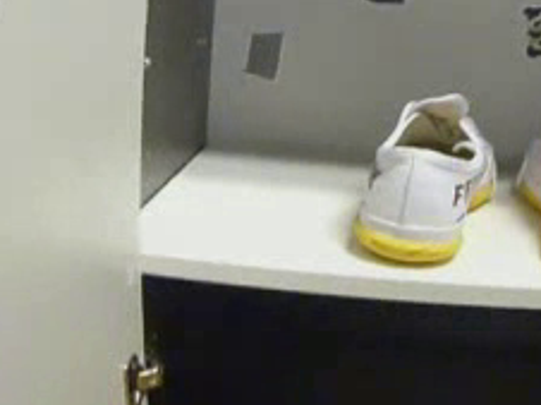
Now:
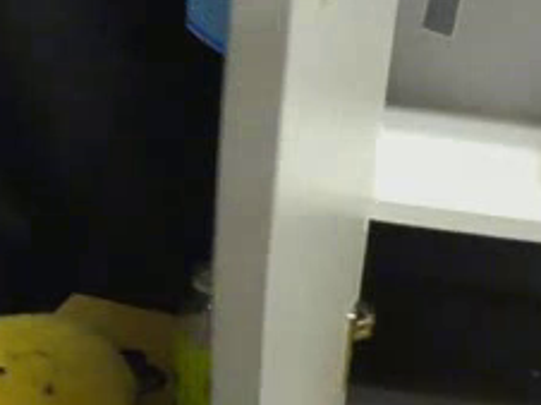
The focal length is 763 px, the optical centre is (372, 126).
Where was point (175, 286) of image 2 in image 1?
hidden
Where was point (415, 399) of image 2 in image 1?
out of view
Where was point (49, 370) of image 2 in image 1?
out of view
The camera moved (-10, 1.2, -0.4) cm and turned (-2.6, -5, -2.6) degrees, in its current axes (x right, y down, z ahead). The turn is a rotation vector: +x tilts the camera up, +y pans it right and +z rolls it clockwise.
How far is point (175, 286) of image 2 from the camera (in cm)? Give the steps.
In image 1: hidden, so can't triangulate
Depth by eye ≈ 83.7 cm
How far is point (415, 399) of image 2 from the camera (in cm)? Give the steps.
In image 1: out of view, so can't triangulate
Depth by eye ≈ 52.2 cm
